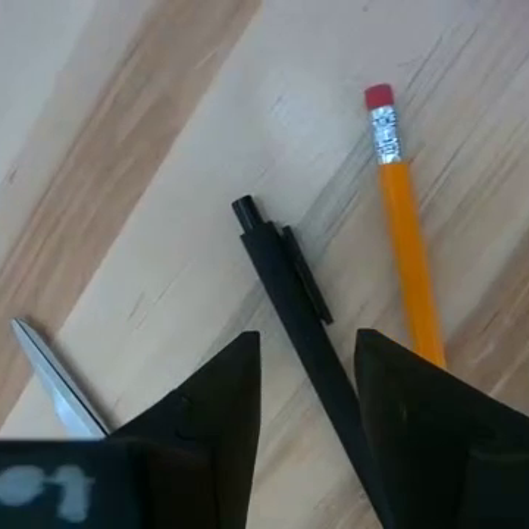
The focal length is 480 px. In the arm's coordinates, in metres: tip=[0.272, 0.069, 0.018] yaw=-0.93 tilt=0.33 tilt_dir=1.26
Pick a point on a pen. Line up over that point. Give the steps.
Pen: at (296, 300)
Spot straight below the gripper: (322, 333)
Error right in the image ≈ -0.007 m
Error up in the image ≈ 0.009 m
Image right, in the arm's axes = (cos(yaw), sin(yaw)) = (cos(-0.93), sin(-0.93)) = (0.598, -0.802)
Image up, in the arm's axes = (-sin(yaw), cos(yaw)) = (0.802, 0.598)
Move = error right × image right + error up × image up = -0.007 × (0.598, -0.802) + 0.009 × (0.802, 0.598) = (0.003, 0.011) m
New position = tip + move = (0.272, 0.069) + (0.003, 0.011) = (0.275, 0.080) m
Length of the move = √(0.003² + 0.011²) = 0.011 m
Lined up already (within 0.02 m)? 0.011 < 0.02, so yes
